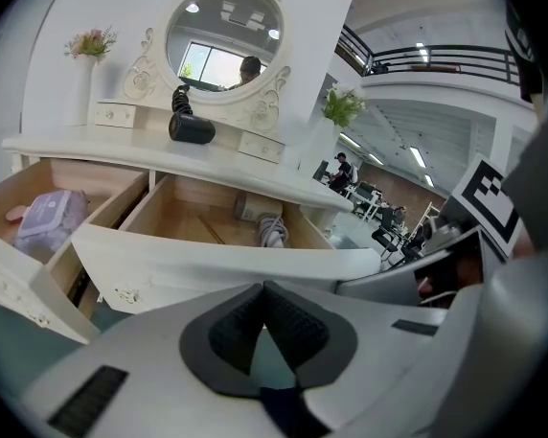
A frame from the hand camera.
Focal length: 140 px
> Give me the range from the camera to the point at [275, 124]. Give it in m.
0.545 meters
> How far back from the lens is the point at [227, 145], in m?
0.458 meters
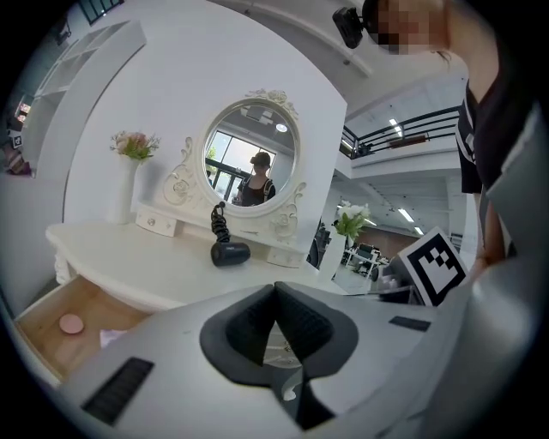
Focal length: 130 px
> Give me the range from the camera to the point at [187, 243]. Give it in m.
0.413 meters
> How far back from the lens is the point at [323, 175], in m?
0.725 meters
